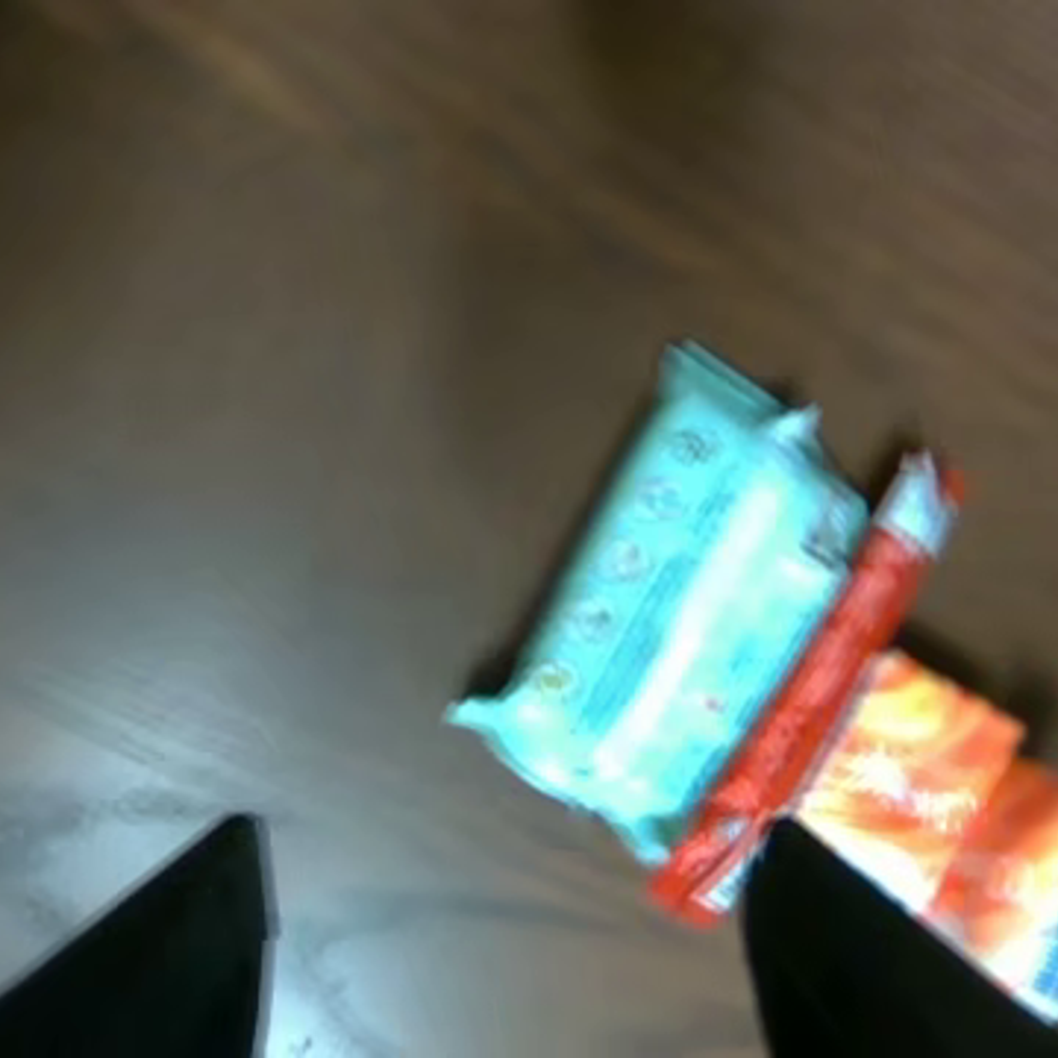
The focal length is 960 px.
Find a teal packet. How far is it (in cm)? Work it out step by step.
Pixel: (712, 556)
Edges: (556, 797), (788, 412)
Span in the image = √((788 - 556)² + (797 - 412)²) = 449 px
True span ≈ 12.6 cm
Distance from the camera = focal length · true span / span in the image = 960 · 12.6 / 449 = 26.9 cm
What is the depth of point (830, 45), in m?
0.28
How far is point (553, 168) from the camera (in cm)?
27.0
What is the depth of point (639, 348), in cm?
27.6
